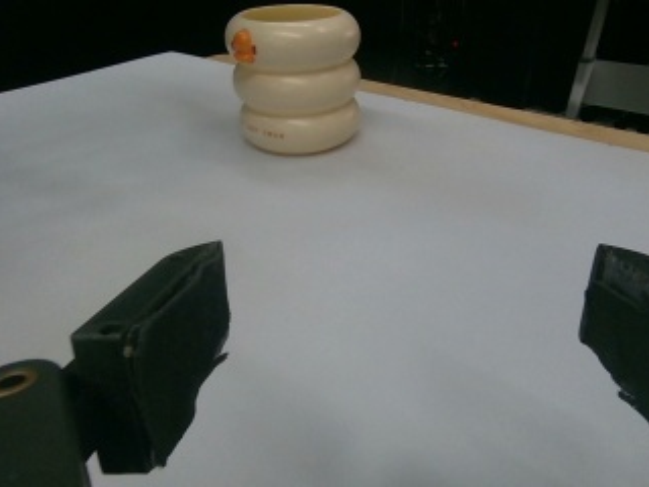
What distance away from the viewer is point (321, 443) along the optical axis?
16.4cm

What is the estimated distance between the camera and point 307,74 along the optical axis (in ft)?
1.058

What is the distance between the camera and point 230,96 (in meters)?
0.493

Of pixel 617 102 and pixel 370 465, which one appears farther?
pixel 617 102

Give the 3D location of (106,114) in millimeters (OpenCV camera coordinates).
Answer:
(-217, -129, 459)

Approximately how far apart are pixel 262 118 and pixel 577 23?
5.264ft

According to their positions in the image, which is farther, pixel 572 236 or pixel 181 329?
pixel 572 236

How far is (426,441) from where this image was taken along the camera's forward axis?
160mm

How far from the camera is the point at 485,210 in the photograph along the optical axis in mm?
284

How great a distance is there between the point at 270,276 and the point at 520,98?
1657 millimetres

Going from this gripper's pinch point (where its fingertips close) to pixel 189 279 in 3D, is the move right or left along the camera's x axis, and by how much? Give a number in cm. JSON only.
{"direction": "left", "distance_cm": 4.2}

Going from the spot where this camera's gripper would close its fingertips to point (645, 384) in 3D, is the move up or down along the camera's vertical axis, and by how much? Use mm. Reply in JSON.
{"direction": "down", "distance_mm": 18}

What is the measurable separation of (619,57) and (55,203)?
1.852m

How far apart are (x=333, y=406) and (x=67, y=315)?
0.143 meters

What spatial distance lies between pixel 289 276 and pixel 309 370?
0.063 m

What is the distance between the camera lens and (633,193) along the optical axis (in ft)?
0.949

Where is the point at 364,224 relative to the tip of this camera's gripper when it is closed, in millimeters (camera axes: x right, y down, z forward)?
(7, -19, 167)

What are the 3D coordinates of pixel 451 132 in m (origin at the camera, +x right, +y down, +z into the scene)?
(0.114, -0.099, 0.388)

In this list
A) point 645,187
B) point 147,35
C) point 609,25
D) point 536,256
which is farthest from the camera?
point 609,25

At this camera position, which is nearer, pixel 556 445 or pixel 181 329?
pixel 181 329

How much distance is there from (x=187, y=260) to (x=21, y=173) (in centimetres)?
35.0

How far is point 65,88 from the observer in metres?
0.534

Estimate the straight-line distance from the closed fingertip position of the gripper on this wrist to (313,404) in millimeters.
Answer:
90

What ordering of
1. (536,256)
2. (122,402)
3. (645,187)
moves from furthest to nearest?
(645,187), (536,256), (122,402)

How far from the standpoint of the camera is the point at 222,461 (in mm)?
162

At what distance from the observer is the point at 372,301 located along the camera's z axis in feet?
0.729

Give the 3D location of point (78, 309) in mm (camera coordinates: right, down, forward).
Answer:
(-123, 33, 231)
